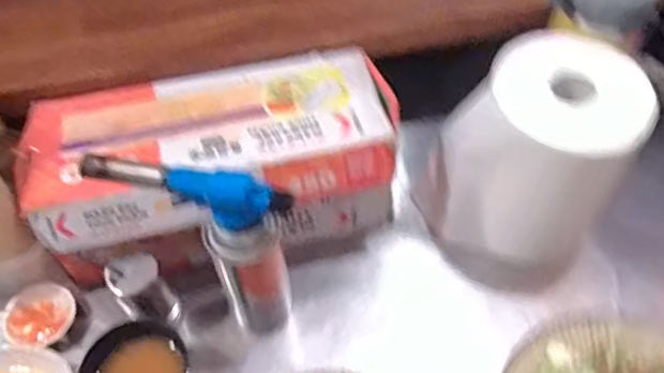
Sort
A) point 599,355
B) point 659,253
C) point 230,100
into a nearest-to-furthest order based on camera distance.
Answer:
point 599,355
point 230,100
point 659,253

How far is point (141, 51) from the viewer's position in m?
0.649

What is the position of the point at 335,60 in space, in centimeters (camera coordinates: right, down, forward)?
(0.4, -13.7, 66.4)

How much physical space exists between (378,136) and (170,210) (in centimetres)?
20.8

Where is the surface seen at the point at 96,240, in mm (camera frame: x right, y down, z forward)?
(-218, 50, 568)

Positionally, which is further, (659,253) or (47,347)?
(659,253)

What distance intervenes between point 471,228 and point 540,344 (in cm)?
13.1

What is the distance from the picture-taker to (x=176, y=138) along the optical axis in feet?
1.975

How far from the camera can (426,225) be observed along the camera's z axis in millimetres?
687

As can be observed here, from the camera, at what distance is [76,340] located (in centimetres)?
63.3

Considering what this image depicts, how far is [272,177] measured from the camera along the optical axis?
583 mm

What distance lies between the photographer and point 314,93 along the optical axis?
24.86 inches

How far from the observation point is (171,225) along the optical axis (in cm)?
57.3

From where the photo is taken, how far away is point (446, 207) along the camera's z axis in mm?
664

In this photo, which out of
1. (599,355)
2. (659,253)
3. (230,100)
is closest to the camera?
(599,355)

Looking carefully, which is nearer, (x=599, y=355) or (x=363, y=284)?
(x=599, y=355)

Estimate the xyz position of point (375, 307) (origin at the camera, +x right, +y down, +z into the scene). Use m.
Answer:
(0.046, 0.129, 0.652)

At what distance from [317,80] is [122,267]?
0.270m

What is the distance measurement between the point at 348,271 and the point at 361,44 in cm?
25.3

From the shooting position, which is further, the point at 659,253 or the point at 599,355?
the point at 659,253

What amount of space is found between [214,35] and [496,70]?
0.987ft

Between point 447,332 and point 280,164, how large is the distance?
0.246 meters

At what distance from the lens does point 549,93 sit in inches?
22.12
